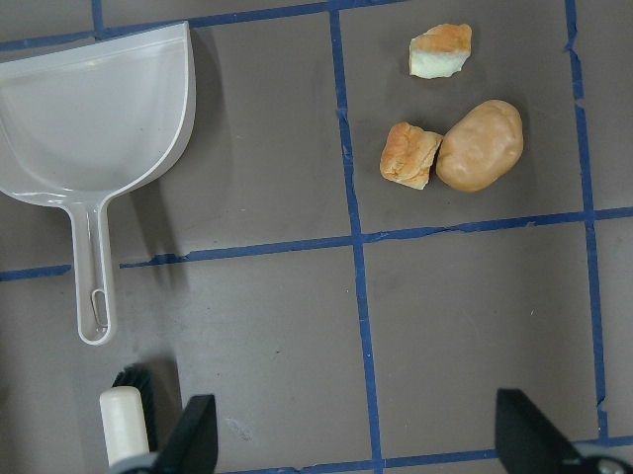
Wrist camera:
Do I correct left or right to get aligned with the white dustpan at (97, 116)?
left
Which way should you move, and how far in each direction, so you point directly at the handle at (91, 237)? Use millimetres.
216 millimetres left; 29 millimetres up
Robot, how far forward along the approach axis is the white dustpan at (97, 116) from your fingertips? Use millimetres.
329 millimetres
tcp to the handle at (91, 237) along the approach axis, how far
Use millimetres.
255 millimetres
